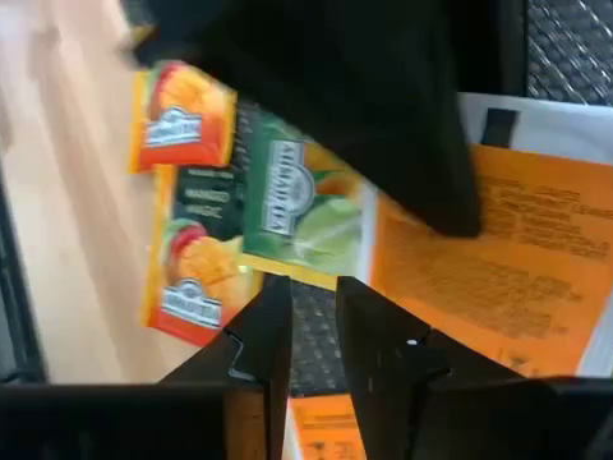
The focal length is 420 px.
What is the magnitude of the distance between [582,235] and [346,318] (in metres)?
0.063

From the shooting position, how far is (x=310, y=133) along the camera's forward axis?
0.298 ft

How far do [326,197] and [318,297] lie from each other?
0.035 m

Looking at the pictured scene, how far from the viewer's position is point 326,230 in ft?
0.473

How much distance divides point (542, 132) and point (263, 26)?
0.264 ft

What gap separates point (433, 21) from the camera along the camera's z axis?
74 millimetres

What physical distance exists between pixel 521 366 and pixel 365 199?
0.206ft

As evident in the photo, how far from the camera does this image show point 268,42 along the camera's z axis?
0.074 meters

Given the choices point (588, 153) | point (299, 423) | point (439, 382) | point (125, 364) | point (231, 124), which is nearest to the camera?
point (439, 382)

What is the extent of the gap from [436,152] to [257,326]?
0.155 feet

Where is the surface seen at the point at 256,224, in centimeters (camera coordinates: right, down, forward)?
(-1.9, -0.2, 15.9)

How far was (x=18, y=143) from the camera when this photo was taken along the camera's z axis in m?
0.272

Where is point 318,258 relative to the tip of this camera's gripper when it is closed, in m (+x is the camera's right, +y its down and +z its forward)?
(0.001, -0.008, 0.037)

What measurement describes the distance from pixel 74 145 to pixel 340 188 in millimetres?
181

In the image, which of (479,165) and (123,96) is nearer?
(479,165)

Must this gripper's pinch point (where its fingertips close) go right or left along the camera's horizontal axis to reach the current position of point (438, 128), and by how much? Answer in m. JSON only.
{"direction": "right", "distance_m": 0.021}

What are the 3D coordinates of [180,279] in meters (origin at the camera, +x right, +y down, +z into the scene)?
(-0.056, 0.022, 0.181)

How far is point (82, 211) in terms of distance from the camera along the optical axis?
228 mm

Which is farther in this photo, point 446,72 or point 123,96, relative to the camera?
point 123,96

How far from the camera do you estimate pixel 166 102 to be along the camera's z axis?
0.192m

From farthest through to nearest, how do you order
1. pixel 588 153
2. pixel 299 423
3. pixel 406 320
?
pixel 299 423 > pixel 588 153 > pixel 406 320

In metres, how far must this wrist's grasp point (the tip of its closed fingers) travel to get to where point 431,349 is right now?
0.044

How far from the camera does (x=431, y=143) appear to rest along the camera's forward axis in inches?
3.16

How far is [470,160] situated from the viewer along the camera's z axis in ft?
0.302

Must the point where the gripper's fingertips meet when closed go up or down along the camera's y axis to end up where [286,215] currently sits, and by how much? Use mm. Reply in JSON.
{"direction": "up", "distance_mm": 23}

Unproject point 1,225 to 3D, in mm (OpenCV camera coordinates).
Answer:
(-212, -3, 275)
